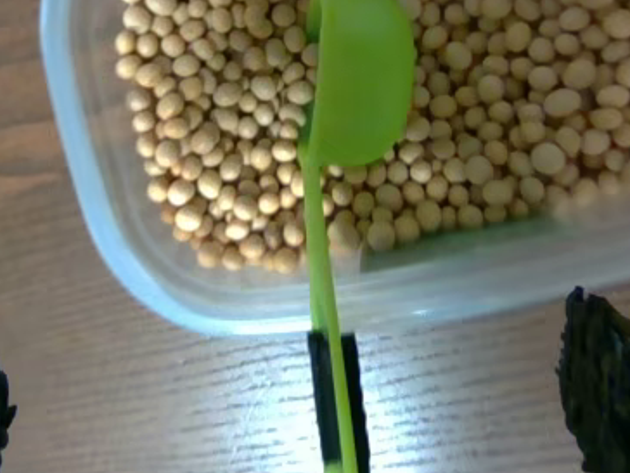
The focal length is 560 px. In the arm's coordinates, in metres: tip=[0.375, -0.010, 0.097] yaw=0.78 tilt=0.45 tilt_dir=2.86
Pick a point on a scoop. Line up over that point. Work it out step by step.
Scoop: at (359, 25)
Spot straight below the gripper: (303, 307)
Offset right in the image ≈ 0.012 m
Offset up in the image ≈ 0.067 m
Image right, in the arm's axes = (cos(yaw), sin(yaw)) = (cos(0.78), sin(0.78)) = (0.711, 0.703)
Image up, in the arm's axes = (-sin(yaw), cos(yaw)) = (-0.703, 0.711)
Move = offset right × image right + offset up × image up = 0.012 × (0.711, 0.703) + 0.067 × (-0.703, 0.711) = (-0.039, 0.056) m
New position = tip + move = (0.375, -0.010) + (-0.039, 0.056) = (0.336, 0.046) m
Distance to move = √((-0.039)² + 0.056²) = 0.068 m
Already lined up (within 0.02 m)? 0.068 ≥ 0.02, so no
